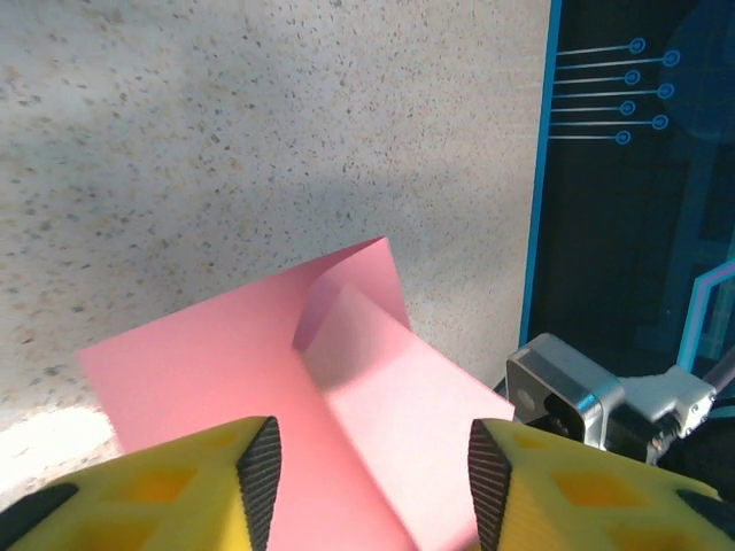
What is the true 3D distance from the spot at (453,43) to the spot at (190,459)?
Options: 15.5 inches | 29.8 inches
15.5 inches
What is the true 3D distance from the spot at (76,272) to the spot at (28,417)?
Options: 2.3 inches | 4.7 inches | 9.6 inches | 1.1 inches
2.3 inches
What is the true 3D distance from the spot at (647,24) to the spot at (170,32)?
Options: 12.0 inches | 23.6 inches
23.6 inches
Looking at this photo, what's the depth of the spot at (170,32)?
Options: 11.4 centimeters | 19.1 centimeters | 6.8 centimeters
19.1 centimeters
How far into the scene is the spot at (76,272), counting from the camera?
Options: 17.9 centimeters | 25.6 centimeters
17.9 centimeters
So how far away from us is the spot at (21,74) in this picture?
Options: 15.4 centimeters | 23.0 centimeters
15.4 centimeters
